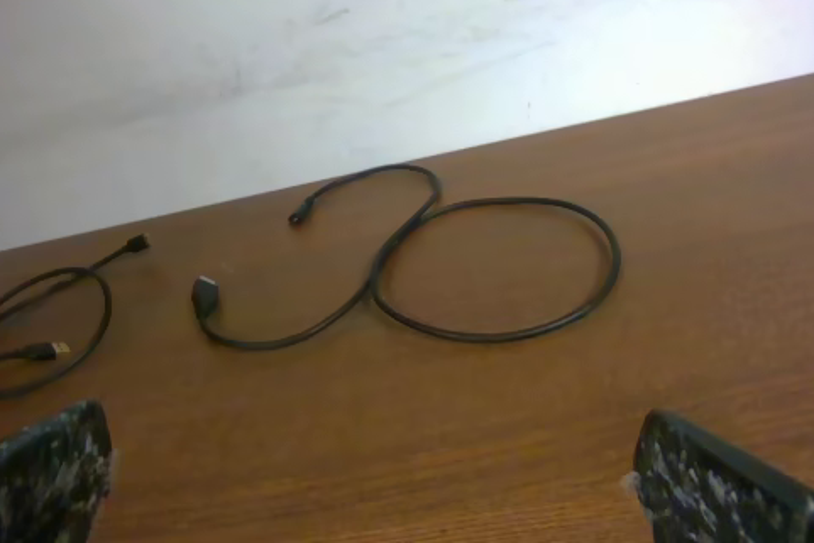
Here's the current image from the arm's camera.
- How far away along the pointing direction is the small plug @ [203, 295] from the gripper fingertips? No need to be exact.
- ~13 in
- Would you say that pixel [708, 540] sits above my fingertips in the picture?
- no
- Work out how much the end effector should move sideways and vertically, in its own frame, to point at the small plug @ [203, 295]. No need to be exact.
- 6 in left and 7 in down
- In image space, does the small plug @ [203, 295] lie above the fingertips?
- yes
